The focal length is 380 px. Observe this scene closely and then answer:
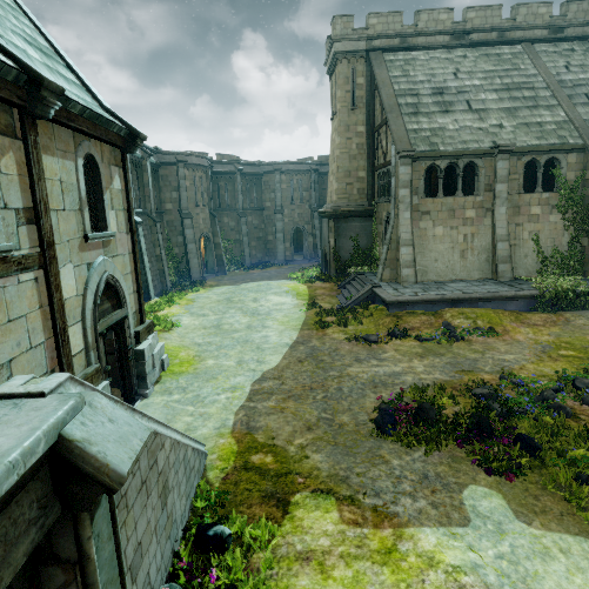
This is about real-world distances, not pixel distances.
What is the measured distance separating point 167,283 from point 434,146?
19026 millimetres

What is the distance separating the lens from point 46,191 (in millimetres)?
6804

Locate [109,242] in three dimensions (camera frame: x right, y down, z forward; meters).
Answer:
(-4.89, -1.38, 9.61)

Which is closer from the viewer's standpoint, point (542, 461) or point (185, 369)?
point (542, 461)

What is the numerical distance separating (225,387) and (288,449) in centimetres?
368

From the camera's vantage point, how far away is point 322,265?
3026 centimetres

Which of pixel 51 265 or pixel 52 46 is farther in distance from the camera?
pixel 52 46

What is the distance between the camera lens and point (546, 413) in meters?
9.77

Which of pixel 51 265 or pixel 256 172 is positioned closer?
pixel 51 265

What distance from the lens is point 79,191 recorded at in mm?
8128

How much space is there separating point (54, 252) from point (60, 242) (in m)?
0.45

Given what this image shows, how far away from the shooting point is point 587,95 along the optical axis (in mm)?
21439

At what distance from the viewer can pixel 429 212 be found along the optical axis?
66.0 ft

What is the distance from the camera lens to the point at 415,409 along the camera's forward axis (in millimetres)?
9237

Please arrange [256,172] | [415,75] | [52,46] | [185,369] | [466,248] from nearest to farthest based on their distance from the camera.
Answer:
[52,46] < [185,369] < [466,248] < [415,75] < [256,172]

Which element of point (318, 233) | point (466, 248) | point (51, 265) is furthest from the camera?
point (318, 233)

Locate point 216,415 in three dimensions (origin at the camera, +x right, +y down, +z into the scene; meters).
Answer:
(-2.07, 3.17, 9.93)

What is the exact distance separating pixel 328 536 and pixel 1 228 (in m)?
7.23

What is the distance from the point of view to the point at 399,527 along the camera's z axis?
6.45 m

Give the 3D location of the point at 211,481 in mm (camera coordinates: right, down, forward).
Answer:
(-1681, 3695, 7531)

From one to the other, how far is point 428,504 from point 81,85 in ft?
41.9

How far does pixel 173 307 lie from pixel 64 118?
544 inches

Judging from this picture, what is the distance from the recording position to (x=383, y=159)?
2230 cm
